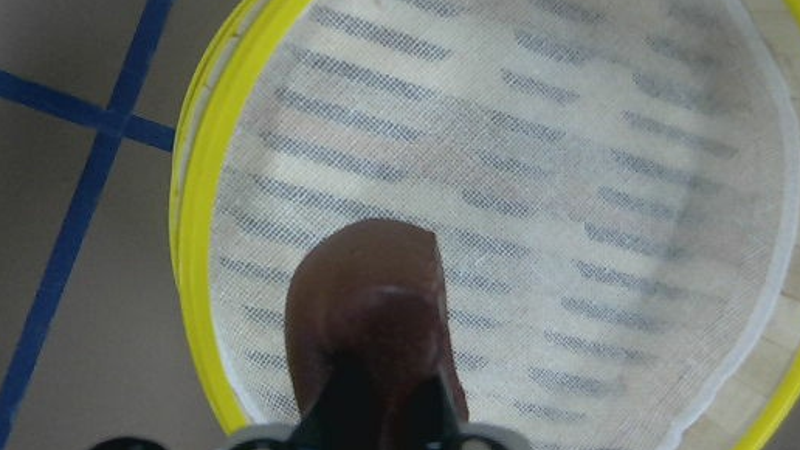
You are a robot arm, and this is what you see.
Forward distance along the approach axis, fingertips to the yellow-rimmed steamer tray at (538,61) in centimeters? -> The along-axis distance from the fingertips to the yellow-rimmed steamer tray works out to 9.5 cm.
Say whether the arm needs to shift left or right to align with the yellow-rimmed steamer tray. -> With respect to the fingers, the yellow-rimmed steamer tray is located on the right.
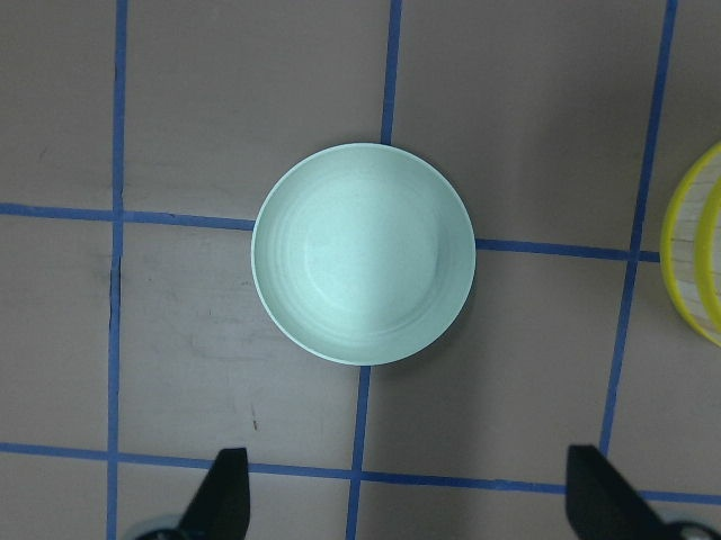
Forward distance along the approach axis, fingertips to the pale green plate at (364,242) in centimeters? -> The along-axis distance from the fingertips to the pale green plate works out to 33.2 cm.
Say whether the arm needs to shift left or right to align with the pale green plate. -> With respect to the fingers, the pale green plate is located on the left.
